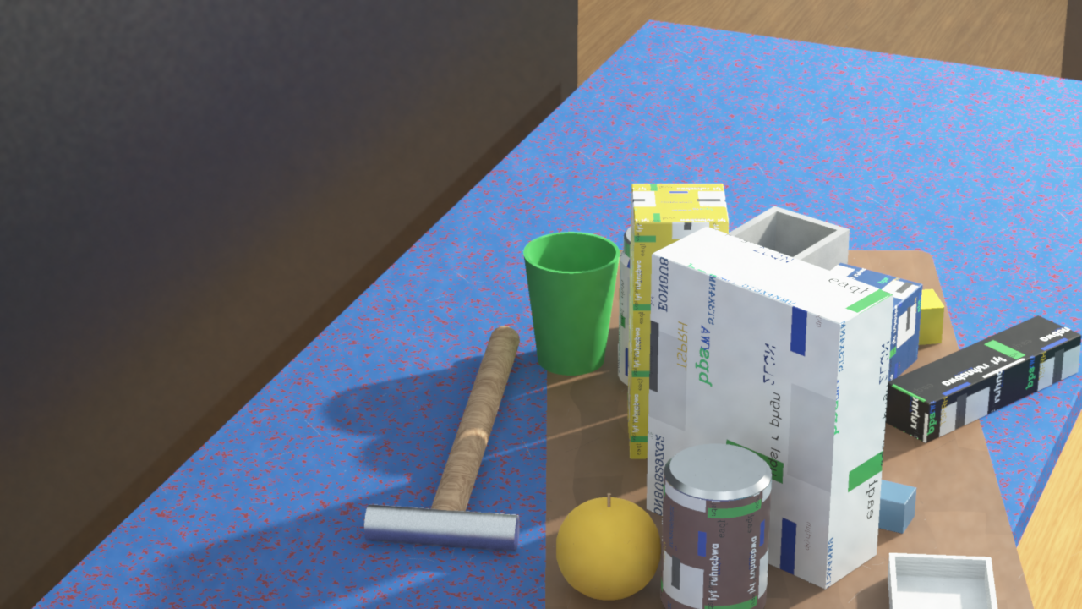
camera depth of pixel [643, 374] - 6.7ft
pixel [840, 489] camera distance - 6.1ft
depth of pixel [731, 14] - 17.0ft
